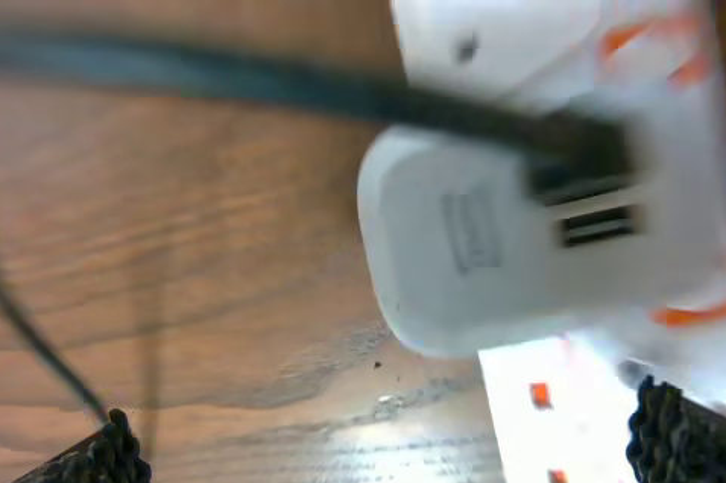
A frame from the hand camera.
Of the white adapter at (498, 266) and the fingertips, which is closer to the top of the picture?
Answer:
The white adapter at (498, 266).
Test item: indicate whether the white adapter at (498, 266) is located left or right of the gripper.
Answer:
Right.
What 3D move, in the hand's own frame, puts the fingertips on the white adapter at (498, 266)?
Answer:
Right: 2.4 cm / up: 3.4 cm / forward: 1.2 cm.
